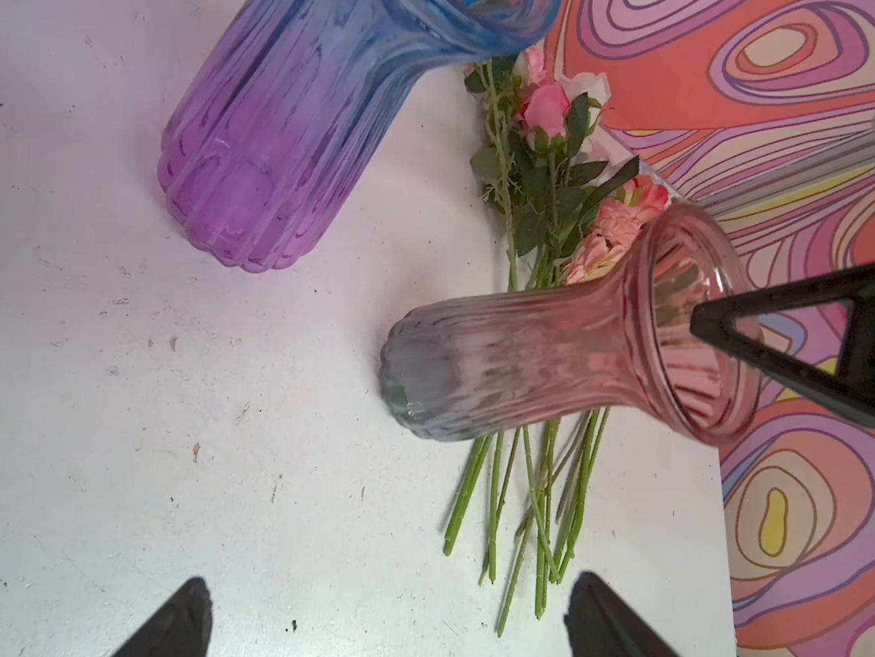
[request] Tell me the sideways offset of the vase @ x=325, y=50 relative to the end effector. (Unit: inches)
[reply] 0.8 in left to line up with the vase @ x=325, y=50.
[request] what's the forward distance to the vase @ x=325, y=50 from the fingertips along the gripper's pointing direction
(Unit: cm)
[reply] Roughly 11.9 cm ahead of the tips.
